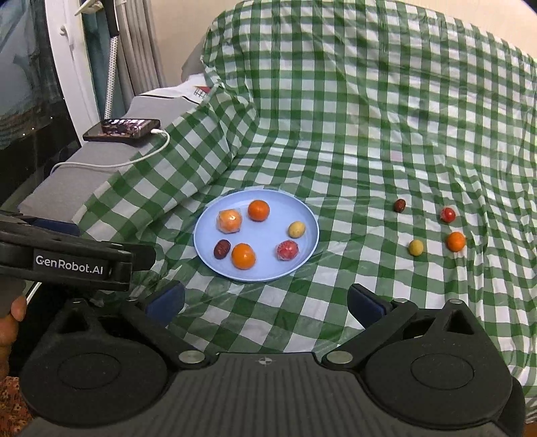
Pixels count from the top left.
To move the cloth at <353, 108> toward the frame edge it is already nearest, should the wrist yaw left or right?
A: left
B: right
A
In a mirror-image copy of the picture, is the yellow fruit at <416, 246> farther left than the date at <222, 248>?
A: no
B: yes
B
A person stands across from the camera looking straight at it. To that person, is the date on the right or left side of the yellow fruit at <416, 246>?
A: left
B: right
B
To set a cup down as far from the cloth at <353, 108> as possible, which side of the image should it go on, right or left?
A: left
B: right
A
